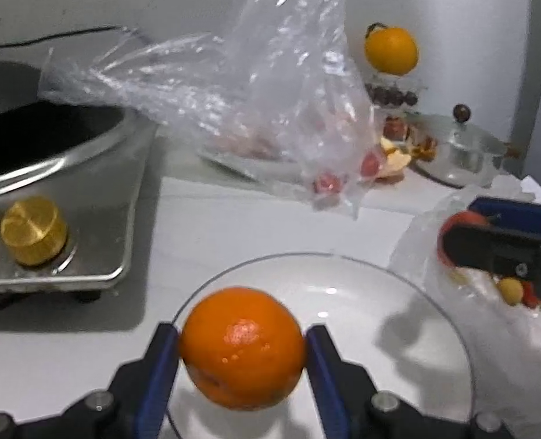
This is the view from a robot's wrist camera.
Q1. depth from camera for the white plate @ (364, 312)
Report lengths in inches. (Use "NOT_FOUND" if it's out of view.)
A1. 9.3

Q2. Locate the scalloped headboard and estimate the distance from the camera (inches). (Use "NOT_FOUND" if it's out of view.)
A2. NOT_FOUND

